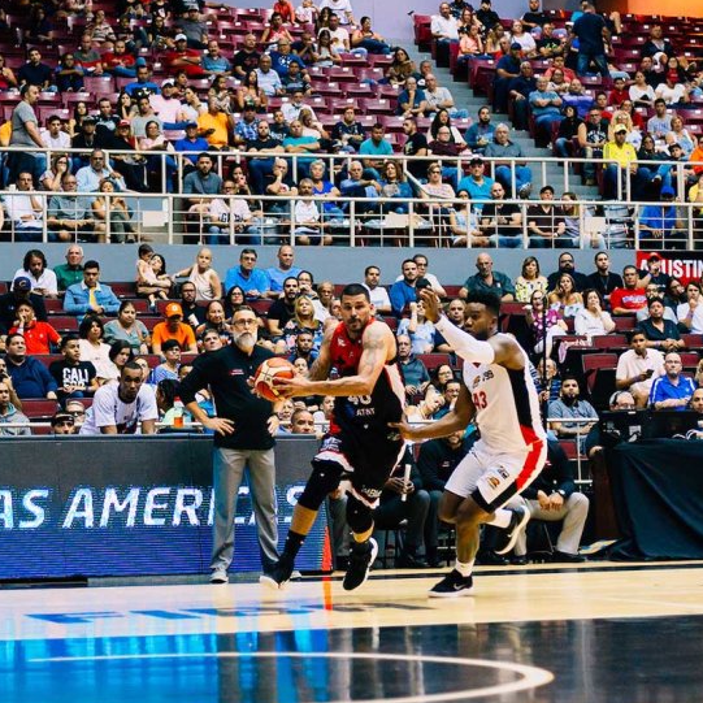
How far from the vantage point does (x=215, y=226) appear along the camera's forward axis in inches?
881

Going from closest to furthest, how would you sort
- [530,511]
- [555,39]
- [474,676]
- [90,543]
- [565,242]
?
[474,676] → [90,543] → [530,511] → [565,242] → [555,39]

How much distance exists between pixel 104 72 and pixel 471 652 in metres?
20.1

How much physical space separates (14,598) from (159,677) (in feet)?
15.4

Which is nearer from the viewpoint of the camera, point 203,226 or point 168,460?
point 168,460

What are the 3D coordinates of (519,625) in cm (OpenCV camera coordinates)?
(88, 144, 919)

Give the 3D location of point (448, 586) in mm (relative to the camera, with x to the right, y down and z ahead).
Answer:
(632, 1528, 11374)

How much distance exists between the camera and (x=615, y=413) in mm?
16577

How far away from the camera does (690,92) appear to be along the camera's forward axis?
1205 inches

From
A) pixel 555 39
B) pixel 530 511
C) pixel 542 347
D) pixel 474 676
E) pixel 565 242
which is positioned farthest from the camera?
pixel 555 39

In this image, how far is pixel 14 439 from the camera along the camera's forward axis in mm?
13225

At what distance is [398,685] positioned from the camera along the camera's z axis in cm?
678

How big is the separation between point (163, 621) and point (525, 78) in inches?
828

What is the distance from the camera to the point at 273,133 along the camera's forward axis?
24.7 m

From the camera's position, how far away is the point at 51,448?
1334cm

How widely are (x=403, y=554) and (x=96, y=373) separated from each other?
4116 millimetres

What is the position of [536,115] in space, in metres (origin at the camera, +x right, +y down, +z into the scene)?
(3.04, -3.90, 28.44)

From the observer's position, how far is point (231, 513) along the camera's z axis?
13355 mm

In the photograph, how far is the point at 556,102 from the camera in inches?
1128

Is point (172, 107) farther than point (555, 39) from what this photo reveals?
No

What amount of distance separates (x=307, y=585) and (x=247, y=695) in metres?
6.09

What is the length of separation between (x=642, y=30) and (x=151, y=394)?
21562 mm
